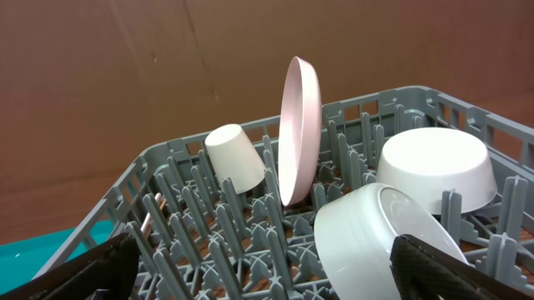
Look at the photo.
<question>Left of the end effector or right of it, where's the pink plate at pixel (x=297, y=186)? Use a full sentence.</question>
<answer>From the hand's current position, the pink plate at pixel (x=297, y=186) is to the right.</answer>
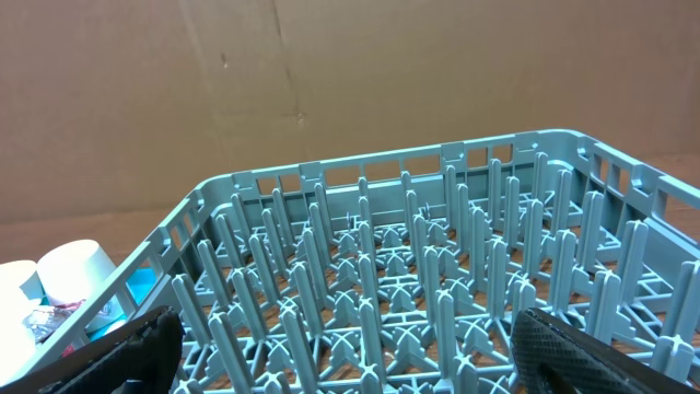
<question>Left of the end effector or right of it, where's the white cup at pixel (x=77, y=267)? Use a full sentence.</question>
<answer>From the hand's current position, the white cup at pixel (x=77, y=267) is to the left.</answer>
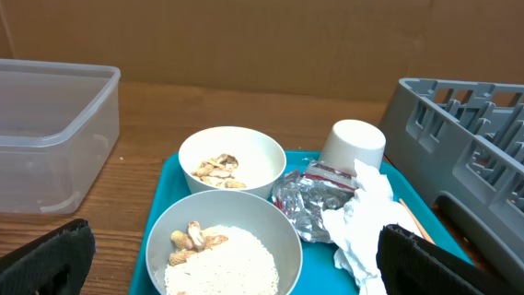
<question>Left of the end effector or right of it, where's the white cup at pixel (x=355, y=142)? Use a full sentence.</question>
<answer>From the hand's current position, the white cup at pixel (x=355, y=142) is to the right.</answer>
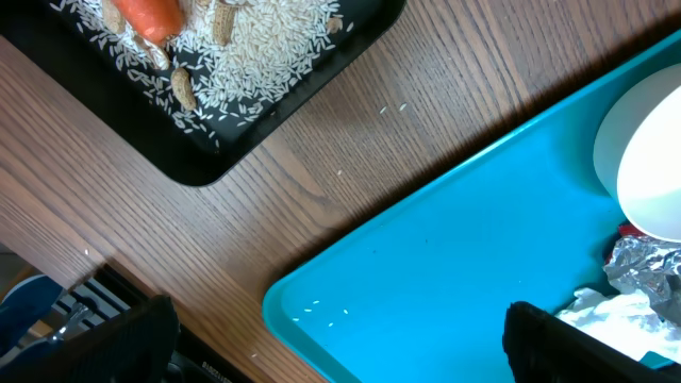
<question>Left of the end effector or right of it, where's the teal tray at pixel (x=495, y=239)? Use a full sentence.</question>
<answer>From the hand's current position, the teal tray at pixel (x=495, y=239) is to the right.</answer>
